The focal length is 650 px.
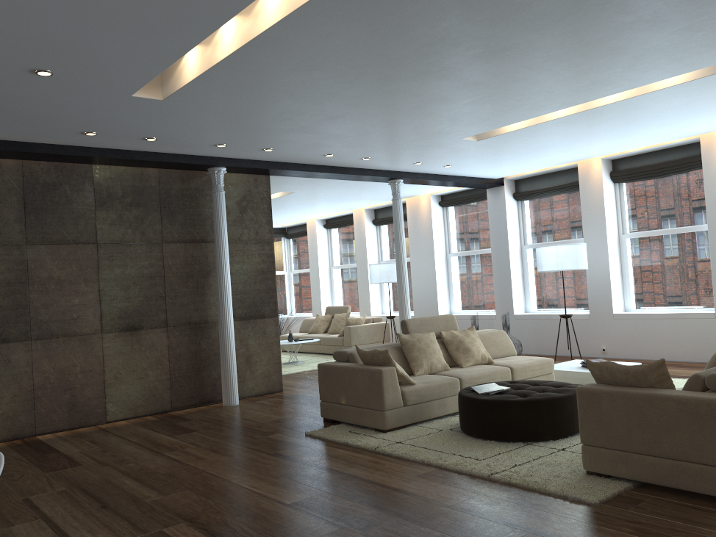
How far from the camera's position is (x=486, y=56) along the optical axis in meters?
4.90

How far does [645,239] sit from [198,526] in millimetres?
7971

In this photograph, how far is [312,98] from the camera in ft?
18.6

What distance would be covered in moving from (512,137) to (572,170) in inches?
122

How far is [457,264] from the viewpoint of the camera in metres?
12.5

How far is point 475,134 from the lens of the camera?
7535 mm

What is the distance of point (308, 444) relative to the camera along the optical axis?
18.6 ft

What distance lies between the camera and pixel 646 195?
9572 millimetres

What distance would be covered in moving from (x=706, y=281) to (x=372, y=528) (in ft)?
23.7

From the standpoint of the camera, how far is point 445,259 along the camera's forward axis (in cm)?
1271

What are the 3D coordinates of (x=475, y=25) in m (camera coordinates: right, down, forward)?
(0.77, -1.60, 4.27)

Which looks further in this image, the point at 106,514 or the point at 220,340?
the point at 220,340

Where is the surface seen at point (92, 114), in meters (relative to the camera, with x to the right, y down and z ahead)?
(-2.33, -1.35, 5.73)

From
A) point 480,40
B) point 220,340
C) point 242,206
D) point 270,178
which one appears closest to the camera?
point 480,40

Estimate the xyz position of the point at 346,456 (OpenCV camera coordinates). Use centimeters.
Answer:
(-9, 148, 516)

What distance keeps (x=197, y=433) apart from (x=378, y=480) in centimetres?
259

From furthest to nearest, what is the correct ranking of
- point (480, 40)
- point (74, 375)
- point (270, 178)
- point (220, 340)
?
point (270, 178), point (220, 340), point (74, 375), point (480, 40)

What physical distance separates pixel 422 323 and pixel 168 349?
9.96ft

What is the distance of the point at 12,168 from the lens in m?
6.84

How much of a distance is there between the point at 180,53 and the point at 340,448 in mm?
3295

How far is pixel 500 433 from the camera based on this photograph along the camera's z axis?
5.18 meters

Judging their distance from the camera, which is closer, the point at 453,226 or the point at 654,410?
the point at 654,410

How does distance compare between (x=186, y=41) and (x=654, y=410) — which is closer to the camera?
(x=654, y=410)
